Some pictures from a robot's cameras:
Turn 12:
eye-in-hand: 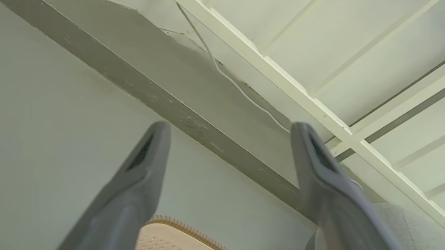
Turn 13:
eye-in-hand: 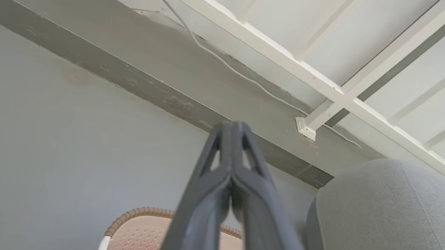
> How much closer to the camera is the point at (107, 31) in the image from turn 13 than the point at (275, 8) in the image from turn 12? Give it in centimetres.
23.4
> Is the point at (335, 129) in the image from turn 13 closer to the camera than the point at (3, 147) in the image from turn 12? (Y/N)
N
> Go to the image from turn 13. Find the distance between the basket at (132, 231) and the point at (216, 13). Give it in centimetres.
52.7
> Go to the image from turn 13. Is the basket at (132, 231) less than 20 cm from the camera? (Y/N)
N
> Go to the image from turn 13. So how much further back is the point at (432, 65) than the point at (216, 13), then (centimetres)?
27.6
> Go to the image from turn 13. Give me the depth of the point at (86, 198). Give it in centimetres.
52.1
